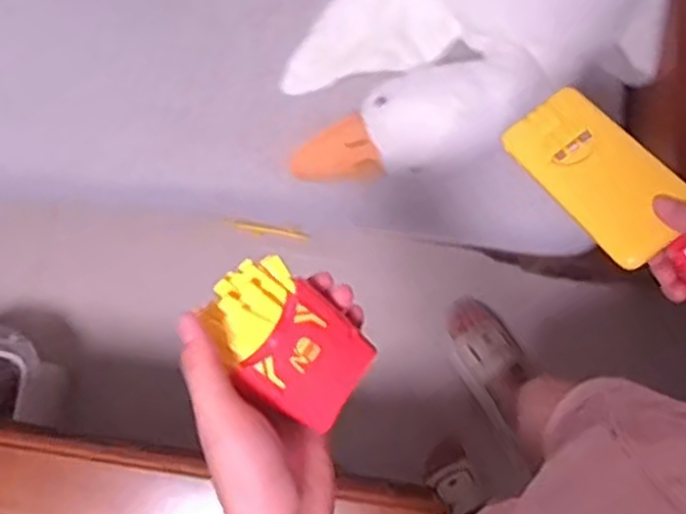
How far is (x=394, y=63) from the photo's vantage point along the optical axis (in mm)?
1000

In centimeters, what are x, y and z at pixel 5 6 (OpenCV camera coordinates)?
(-45.2, -34.0, 99.7)

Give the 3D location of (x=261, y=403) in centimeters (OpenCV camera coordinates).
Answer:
(-4.2, 7.4, 42.0)

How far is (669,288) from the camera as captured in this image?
0.508 m

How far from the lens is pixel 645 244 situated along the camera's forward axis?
1.631 ft

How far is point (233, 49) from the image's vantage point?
1.051 meters

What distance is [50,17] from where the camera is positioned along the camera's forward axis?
101.0 cm

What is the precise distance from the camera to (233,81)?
41.60 inches

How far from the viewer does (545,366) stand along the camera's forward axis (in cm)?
149.3

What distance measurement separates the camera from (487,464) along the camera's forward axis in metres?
1.322

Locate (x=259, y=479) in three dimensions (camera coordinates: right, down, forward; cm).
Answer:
(-4.1, 10.7, 39.9)

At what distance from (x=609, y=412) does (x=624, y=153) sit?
207mm

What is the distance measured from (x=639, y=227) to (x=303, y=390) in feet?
0.818

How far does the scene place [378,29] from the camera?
0.998 metres
